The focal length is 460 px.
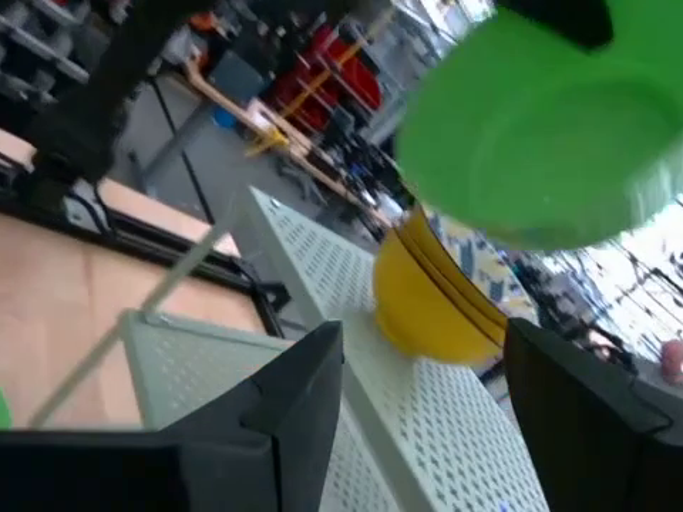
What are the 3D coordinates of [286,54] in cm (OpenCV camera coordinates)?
(-51.9, -194.0, 444.3)

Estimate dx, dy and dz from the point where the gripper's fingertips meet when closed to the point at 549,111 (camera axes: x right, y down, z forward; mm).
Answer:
(73, -82, 87)

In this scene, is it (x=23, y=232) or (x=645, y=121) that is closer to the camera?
(x=645, y=121)

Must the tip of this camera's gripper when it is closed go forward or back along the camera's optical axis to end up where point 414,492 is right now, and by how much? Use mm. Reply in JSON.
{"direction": "forward", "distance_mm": 90}

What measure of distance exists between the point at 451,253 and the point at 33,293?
46.1 cm

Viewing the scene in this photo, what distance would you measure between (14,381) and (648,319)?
351.9 centimetres

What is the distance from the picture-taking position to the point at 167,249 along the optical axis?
73.7cm

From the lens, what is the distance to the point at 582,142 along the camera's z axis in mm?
186

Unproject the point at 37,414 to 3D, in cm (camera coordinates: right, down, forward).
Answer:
(-25.2, 13.2, 39.7)

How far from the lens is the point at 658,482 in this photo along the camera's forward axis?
0.052 meters

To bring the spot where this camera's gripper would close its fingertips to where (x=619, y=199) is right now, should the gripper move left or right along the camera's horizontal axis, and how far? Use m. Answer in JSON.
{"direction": "right", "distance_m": 0.077}

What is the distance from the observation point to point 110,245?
2.138 feet

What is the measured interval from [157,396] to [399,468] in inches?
7.33

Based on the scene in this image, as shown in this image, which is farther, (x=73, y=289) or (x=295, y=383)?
(x=73, y=289)

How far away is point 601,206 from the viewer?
0.153 metres

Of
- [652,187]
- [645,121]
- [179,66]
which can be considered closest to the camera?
[652,187]

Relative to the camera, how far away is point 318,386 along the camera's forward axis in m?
0.079

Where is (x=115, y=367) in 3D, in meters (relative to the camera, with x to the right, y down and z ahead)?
(-0.244, 0.121, 0.514)

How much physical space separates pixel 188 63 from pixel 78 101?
1.809m

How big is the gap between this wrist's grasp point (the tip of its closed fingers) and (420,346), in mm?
194

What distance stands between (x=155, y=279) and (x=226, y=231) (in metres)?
0.400

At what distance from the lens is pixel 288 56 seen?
444.7 centimetres

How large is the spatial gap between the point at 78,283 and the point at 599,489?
611 mm

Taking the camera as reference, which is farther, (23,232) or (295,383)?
(23,232)

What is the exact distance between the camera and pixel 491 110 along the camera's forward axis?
8.00 inches

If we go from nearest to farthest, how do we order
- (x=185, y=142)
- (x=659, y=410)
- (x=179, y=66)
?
(x=659, y=410)
(x=179, y=66)
(x=185, y=142)

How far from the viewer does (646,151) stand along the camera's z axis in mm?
165
